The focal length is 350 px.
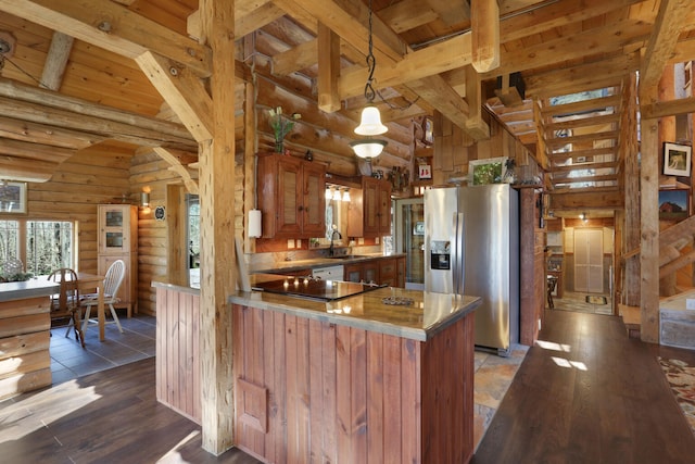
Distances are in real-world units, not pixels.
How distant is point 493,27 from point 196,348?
2878mm

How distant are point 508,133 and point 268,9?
10.9ft

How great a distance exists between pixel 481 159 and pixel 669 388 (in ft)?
10.1

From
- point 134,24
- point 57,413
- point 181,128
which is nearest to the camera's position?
point 134,24

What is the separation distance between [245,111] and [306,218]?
4.74 feet

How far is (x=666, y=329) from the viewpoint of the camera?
13.6 ft

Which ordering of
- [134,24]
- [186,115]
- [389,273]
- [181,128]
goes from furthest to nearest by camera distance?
[389,273] → [181,128] → [186,115] → [134,24]

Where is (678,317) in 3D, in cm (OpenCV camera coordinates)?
(384, 100, 408)

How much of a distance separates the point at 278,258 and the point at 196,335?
1.96 m

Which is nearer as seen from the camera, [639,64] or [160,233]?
[639,64]

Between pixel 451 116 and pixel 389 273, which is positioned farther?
pixel 389 273

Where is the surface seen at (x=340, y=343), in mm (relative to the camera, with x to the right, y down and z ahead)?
(-35, 562, 1768)

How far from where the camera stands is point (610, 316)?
5.46m

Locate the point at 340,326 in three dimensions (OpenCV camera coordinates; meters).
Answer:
(-0.04, 0.48, 1.77)

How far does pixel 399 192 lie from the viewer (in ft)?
22.6

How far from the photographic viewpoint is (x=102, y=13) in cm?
162

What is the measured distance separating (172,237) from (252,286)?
368cm

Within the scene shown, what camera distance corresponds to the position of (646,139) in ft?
13.6

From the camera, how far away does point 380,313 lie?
1763mm

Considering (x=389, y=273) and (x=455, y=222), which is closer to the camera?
(x=455, y=222)

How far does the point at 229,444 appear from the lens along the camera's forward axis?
2.25 metres

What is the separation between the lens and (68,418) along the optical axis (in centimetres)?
263

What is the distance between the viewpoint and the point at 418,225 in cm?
722
